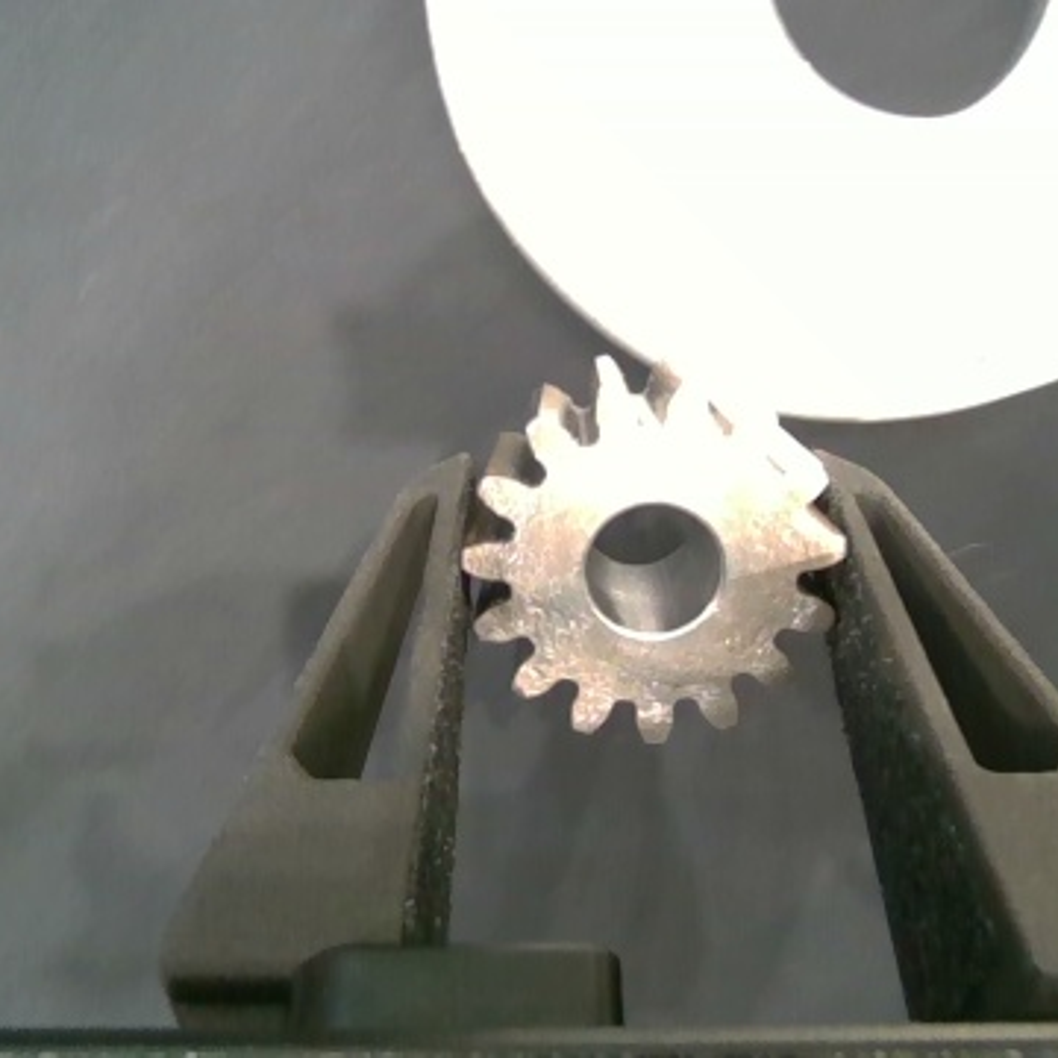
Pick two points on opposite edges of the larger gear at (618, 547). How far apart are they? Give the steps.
Real span: about 3.8 cm
Edge pixels: (479, 485), (807, 631)
Apparent span = sqrt((807 - 479)^2 + (631 - 485)^2) = 359 px
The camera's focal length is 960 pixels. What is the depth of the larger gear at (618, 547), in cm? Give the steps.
Depth = focal length * real span / apparent span = 960 * 3.8 / 359 = 10.2 cm
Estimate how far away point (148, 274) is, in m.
0.159
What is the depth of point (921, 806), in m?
0.081
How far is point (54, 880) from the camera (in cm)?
18.3
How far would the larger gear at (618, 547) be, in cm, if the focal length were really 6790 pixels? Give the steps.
Depth = focal length * real span / apparent span = 6790 * 3.8 / 359 = 71.9 cm
